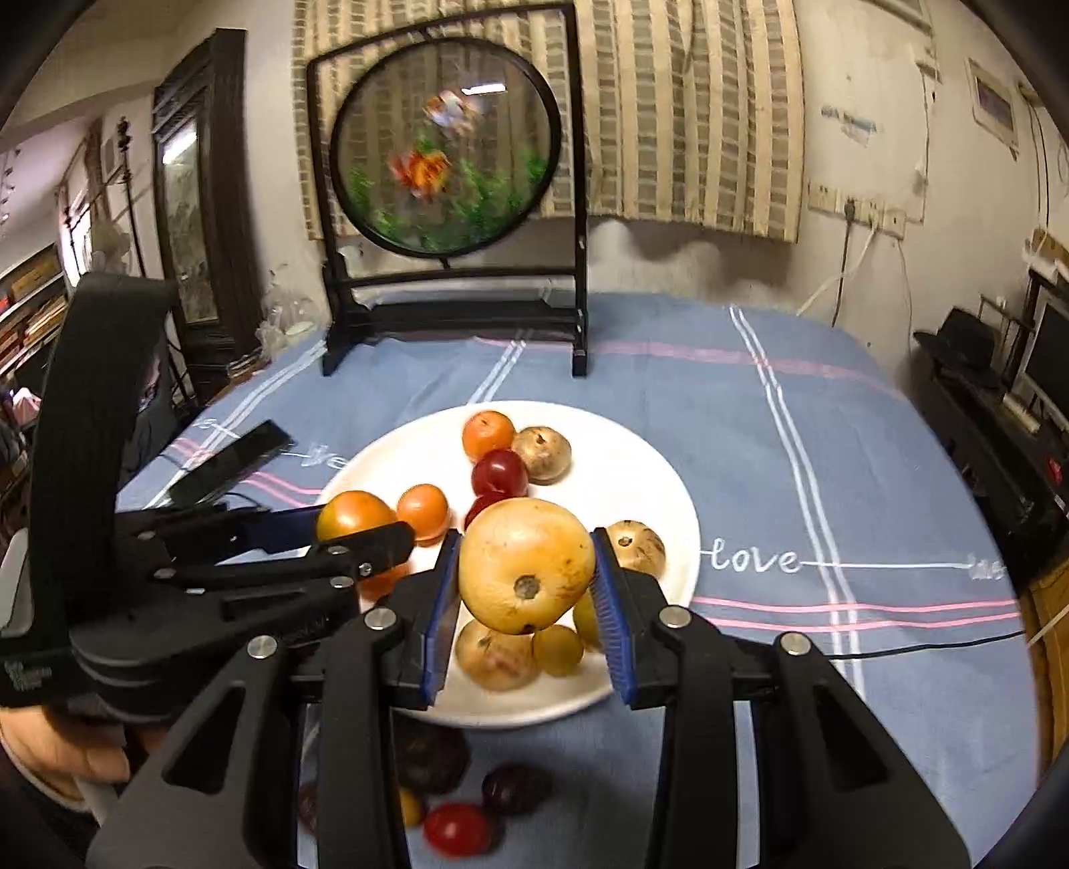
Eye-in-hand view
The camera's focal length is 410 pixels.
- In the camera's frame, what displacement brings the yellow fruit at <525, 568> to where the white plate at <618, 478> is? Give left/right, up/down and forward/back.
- Right 6.6 cm, up 0.2 cm, forward 19.9 cm
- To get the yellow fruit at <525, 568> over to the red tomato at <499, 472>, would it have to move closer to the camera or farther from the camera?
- Farther
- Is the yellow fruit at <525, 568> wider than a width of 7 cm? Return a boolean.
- False
